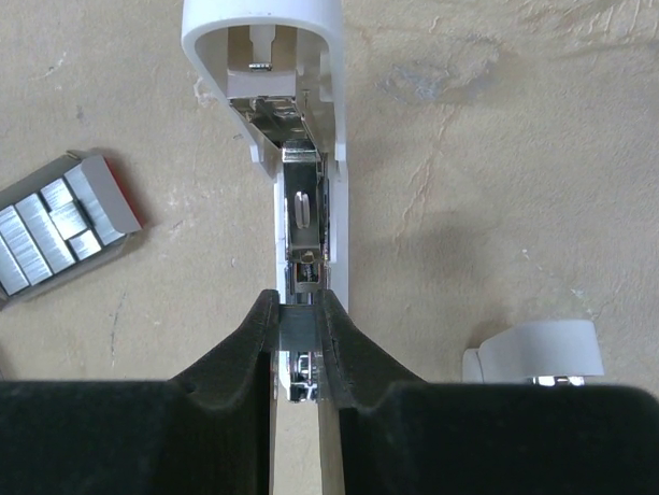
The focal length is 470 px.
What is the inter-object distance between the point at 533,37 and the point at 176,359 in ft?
0.653

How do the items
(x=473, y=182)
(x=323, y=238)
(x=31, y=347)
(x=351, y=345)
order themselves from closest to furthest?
(x=351, y=345) → (x=323, y=238) → (x=473, y=182) → (x=31, y=347)

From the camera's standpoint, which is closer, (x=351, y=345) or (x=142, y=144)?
(x=351, y=345)

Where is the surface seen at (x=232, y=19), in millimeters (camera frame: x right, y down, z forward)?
(-15, -36, 73)

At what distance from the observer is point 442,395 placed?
0.034 metres

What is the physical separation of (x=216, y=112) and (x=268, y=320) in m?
0.111

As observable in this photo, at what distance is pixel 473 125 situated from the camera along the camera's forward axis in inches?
7.38

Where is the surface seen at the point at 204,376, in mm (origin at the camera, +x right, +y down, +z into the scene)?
(-22, 22, 80)

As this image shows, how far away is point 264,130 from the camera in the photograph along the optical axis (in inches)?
4.46

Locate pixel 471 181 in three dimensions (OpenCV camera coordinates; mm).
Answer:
(57, -26, 191)

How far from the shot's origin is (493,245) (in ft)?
0.639

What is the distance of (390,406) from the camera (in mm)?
39

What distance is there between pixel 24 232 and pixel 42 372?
69 millimetres

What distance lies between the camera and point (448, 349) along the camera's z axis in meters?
0.203

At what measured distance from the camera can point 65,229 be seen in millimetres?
191

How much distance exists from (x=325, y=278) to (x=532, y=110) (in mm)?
104

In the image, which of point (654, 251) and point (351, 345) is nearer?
point (351, 345)

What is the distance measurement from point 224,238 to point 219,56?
0.405 feet

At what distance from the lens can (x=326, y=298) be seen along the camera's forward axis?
0.135m

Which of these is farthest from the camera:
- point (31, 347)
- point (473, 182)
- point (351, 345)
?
point (31, 347)

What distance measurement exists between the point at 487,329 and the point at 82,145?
0.190m

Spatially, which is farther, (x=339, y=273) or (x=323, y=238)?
(x=339, y=273)

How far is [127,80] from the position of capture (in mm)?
190
